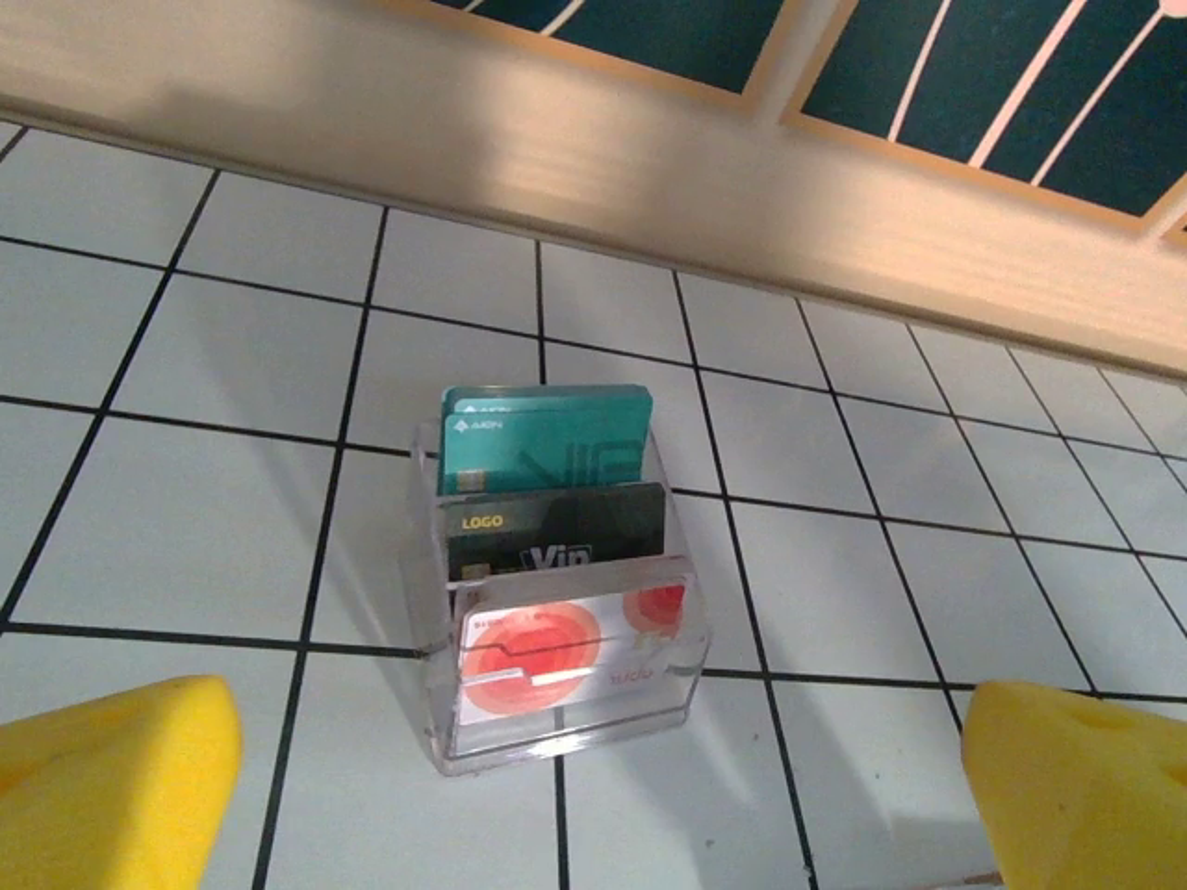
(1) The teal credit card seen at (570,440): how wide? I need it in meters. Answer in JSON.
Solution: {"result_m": 0.038}
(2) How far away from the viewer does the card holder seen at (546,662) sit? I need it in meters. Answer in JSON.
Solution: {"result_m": 0.272}
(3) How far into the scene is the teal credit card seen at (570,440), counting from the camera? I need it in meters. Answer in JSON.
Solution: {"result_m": 0.300}
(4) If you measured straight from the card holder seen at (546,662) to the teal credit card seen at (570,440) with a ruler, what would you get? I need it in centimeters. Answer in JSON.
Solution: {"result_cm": 8.8}
